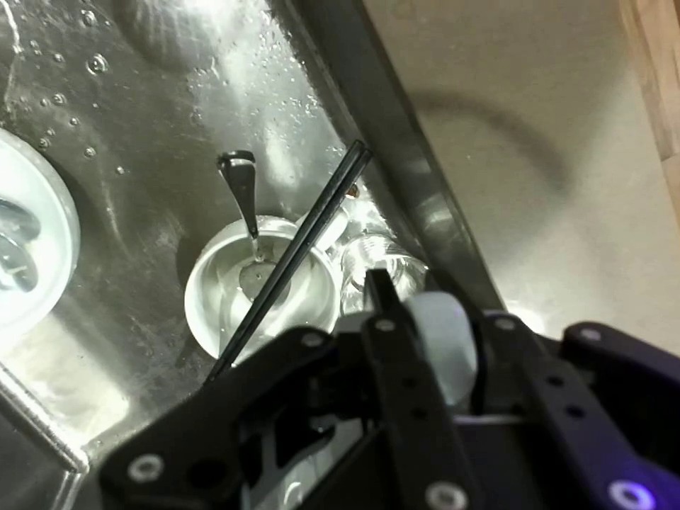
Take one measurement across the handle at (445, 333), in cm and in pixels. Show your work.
Real size ~ 3.1 cm
Edge pixels: (428, 291), (470, 396)
Size in the image = sqrt((470 - 428)**2 + (396 - 291)**2) = 113 px
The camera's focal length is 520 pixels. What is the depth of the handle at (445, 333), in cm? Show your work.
Distance = focal length * real size / size in the image = 520 * 3.1 / 113 = 14.3 cm
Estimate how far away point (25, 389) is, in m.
0.457
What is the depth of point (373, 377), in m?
0.101
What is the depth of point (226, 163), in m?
0.281
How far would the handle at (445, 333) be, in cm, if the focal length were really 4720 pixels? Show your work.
Distance = focal length * real size / size in the image = 4720 * 3.1 / 113 = 129.5 cm
